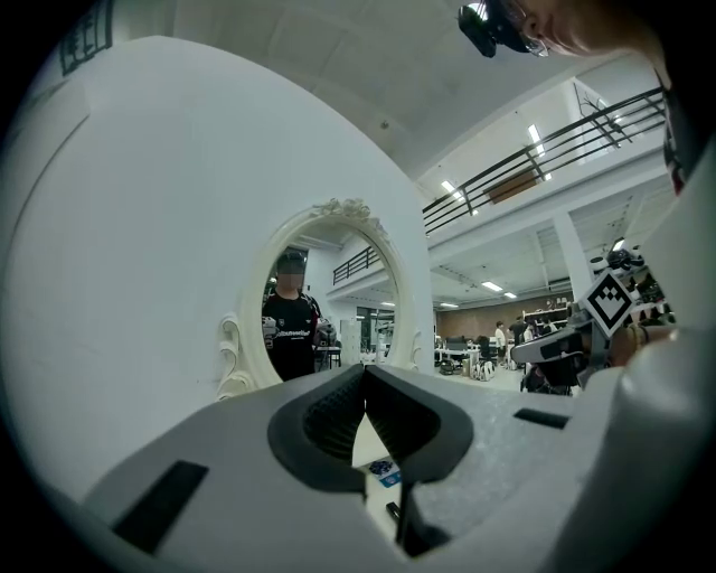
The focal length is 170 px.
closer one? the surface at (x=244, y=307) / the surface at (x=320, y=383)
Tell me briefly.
It's the surface at (x=320, y=383).

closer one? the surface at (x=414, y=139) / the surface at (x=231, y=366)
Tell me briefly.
It's the surface at (x=231, y=366).

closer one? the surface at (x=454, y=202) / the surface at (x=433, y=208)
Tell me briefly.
It's the surface at (x=454, y=202).

